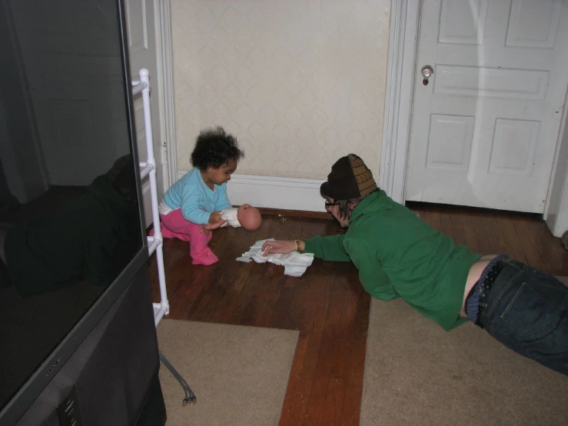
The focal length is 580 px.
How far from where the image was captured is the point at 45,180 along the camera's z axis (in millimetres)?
1076

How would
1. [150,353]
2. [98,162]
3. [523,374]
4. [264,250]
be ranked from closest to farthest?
[98,162]
[150,353]
[523,374]
[264,250]

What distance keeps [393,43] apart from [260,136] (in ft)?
2.99

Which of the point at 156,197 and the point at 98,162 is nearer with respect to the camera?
the point at 98,162

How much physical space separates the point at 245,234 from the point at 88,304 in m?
1.93

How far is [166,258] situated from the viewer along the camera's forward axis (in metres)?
2.92

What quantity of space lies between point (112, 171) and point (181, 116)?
211cm

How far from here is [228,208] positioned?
115 inches

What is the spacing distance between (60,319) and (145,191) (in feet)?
6.68

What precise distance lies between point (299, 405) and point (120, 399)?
694mm

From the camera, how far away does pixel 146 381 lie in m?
1.67

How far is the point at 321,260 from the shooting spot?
2932 millimetres

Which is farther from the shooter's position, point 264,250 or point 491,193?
point 491,193

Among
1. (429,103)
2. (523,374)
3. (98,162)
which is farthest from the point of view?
(429,103)

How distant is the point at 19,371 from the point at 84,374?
11.0 inches

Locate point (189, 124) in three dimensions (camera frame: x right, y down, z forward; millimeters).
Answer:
(-558, -520, 3451)

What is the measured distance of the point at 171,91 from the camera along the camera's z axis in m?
3.34

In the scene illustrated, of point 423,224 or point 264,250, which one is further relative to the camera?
point 264,250

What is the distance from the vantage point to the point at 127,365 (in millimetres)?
1531

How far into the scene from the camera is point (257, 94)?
332 cm

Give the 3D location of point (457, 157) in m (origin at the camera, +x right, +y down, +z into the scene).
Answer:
(1.02, -0.33, 3.43)

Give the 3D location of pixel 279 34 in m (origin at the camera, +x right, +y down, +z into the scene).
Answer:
(-0.03, -0.97, 3.18)

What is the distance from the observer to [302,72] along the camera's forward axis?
127 inches
